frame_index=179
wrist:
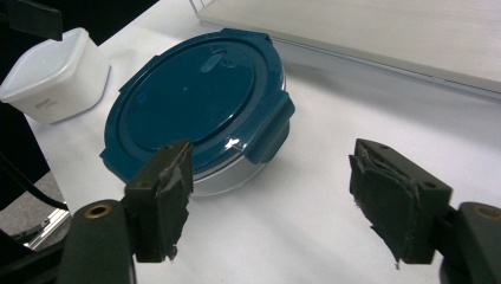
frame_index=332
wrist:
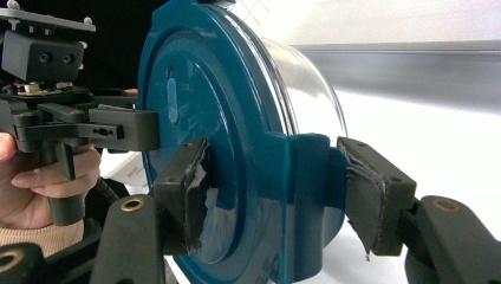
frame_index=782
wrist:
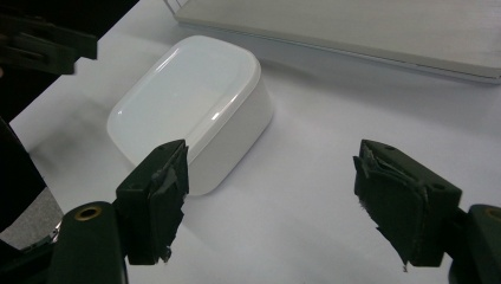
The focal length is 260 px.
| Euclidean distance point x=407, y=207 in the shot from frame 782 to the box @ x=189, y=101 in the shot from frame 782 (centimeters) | 16.6 |
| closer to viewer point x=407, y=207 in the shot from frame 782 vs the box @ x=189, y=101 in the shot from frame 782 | point x=407, y=207 in the shot from frame 782 |
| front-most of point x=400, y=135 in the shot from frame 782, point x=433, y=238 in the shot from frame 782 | point x=433, y=238 in the shot from frame 782 |
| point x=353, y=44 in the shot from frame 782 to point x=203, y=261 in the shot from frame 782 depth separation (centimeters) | 3.3 |
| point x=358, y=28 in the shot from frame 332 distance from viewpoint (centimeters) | 25.4 |
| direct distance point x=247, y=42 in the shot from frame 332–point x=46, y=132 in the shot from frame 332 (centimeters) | 12.8 |
